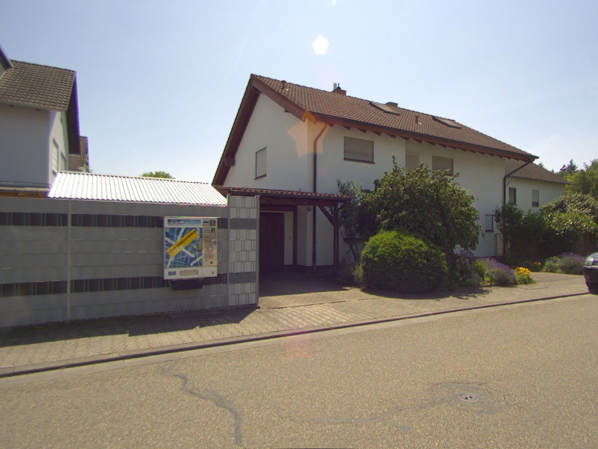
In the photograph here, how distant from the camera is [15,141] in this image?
13.9m

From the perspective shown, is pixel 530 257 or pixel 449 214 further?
pixel 530 257

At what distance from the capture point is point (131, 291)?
6.32 meters

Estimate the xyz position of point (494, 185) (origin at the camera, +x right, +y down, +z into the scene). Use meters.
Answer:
(10.59, -2.05, 19.42)

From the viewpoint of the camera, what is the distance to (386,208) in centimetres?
1267

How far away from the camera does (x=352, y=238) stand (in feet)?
39.3

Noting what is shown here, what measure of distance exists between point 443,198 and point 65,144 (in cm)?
2025

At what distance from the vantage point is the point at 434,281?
29.7 ft

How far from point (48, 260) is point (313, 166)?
910 centimetres

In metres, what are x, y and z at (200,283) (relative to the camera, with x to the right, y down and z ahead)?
(-1.77, 1.02, 6.72)

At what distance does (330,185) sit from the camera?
1392 centimetres

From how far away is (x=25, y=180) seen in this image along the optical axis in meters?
14.0

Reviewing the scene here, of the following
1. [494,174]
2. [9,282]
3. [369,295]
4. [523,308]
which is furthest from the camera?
[494,174]

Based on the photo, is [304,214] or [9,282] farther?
[304,214]

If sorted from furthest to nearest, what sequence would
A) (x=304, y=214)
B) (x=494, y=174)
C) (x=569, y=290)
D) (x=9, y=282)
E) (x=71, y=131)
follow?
(x=71, y=131) > (x=494, y=174) > (x=304, y=214) > (x=569, y=290) > (x=9, y=282)

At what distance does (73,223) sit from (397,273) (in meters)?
6.73

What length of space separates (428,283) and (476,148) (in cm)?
1069

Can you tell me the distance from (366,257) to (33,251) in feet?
23.2

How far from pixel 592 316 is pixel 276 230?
9.86m

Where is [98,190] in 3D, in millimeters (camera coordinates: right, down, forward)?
(-3642, -598, 6904)

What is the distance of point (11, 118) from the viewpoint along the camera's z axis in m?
13.9

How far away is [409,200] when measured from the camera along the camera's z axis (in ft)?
34.1

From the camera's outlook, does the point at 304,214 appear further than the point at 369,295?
Yes
